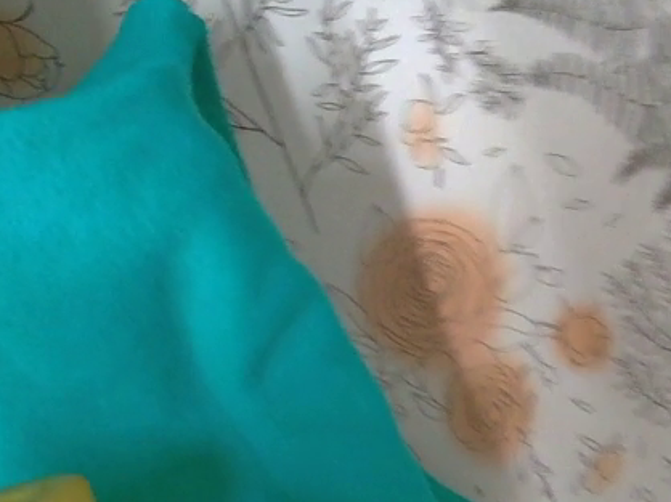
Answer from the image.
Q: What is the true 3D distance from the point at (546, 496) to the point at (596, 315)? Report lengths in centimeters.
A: Around 6.0 centimeters.
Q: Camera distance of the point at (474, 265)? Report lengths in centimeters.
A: Around 18.1 centimeters.
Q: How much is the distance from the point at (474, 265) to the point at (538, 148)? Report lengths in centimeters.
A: Around 4.1 centimeters.
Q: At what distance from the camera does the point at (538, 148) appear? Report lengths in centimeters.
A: Around 18.5 centimeters.
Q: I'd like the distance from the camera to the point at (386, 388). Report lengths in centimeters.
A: Around 17.5 centimeters.
